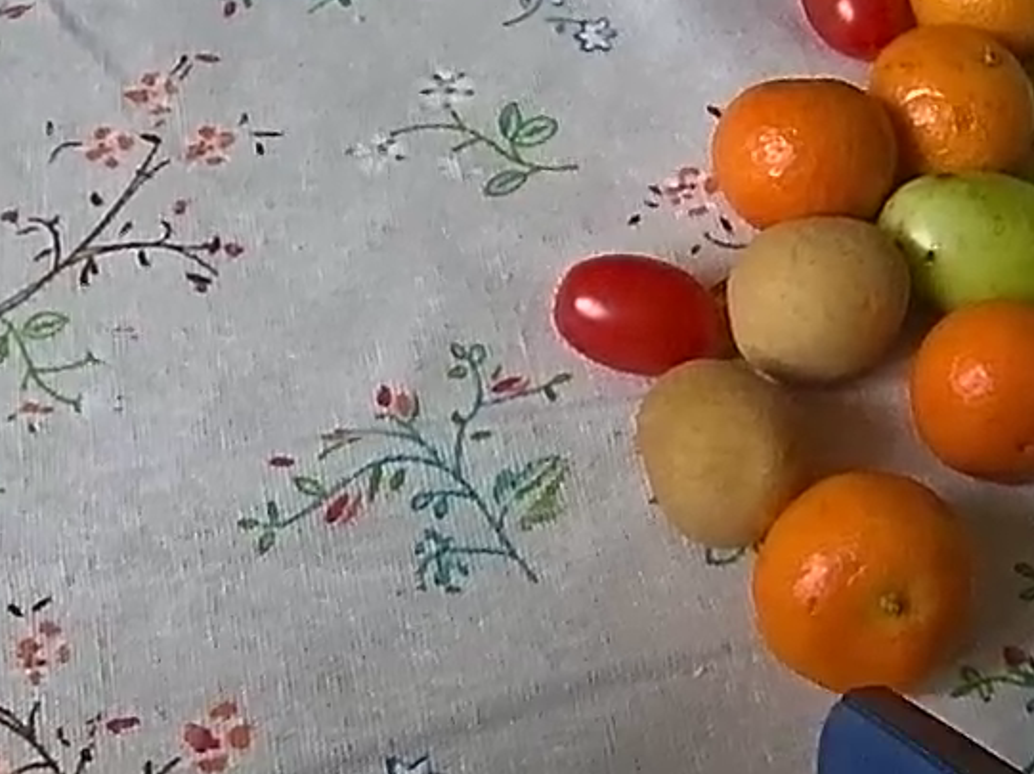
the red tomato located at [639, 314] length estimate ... 27 mm
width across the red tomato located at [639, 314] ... 19 mm
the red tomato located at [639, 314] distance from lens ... 225 mm
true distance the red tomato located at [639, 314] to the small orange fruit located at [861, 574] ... 59 mm
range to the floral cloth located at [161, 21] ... 287 mm
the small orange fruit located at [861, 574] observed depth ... 185 mm
